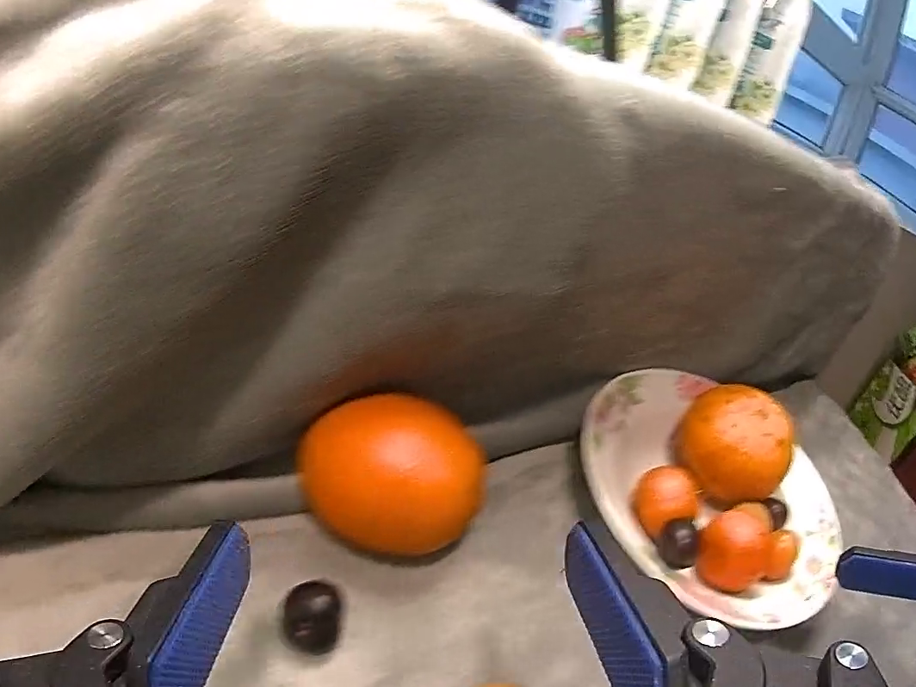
Operator: I'm about to grab the orange near (392, 470). How wide is it? Reply in plain English.
Robot: About 73 mm, judging by the image.
Operator: camera to the dark round fruit near (311, 614) distance pls
Reply in plain English.
Robot: That's 175 mm.
Operator: How far apart, point to point, are the dark round fruit near (311, 614) and the orange near (392, 470)? Reply in plain English.
Robot: Straight line: 61 mm.
Operator: Estimate the distance from the camera to the plate. Reply in plain English.
Robot: I'd say 287 mm.
